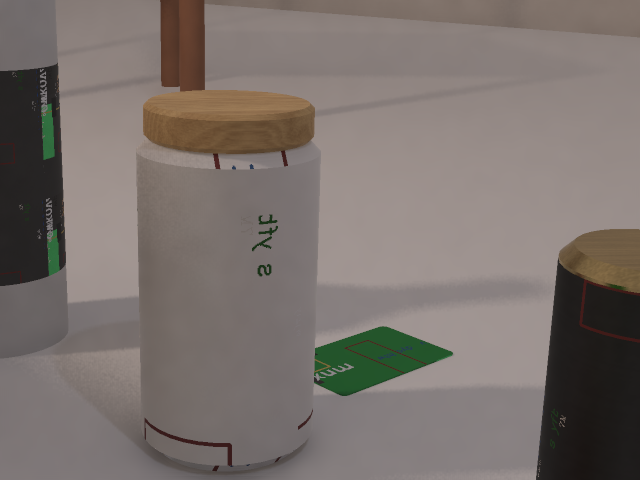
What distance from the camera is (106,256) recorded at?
28.24 inches

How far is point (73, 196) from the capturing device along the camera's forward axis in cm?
87.6

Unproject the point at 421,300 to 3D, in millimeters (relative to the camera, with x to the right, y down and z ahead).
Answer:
(64, 38, 649)

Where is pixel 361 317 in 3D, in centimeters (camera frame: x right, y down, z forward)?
(2.5, 4.6, 61.7)

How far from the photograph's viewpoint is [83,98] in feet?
4.56

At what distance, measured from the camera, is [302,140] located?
0.41m

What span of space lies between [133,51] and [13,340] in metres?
1.49

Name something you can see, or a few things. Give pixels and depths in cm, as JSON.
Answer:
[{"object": "card", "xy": [371, 359], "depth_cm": 55.3}]

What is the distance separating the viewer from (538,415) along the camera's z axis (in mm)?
496

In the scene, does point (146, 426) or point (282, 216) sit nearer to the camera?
point (282, 216)

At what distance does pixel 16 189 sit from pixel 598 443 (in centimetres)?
33.8

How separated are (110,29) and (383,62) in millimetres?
782

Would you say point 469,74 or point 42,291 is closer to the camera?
point 42,291

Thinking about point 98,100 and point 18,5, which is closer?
point 18,5

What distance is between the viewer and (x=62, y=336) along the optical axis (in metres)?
0.57

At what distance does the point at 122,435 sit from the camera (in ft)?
1.52

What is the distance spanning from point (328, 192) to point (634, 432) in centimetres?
64.6

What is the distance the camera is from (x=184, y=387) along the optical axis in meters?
0.42
